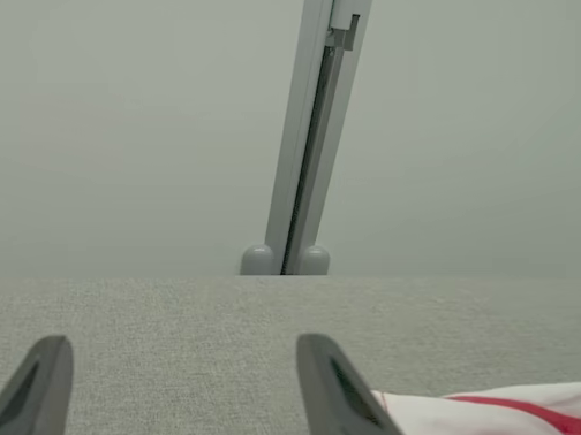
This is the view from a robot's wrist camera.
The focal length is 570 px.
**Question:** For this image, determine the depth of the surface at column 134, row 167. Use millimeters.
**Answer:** about 633 mm

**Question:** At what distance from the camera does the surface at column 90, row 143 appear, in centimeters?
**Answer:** about 60.9 cm

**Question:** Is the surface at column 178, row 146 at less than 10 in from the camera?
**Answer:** nope

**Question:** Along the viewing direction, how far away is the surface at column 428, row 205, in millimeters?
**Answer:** about 761 mm

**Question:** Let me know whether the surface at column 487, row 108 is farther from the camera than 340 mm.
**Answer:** yep

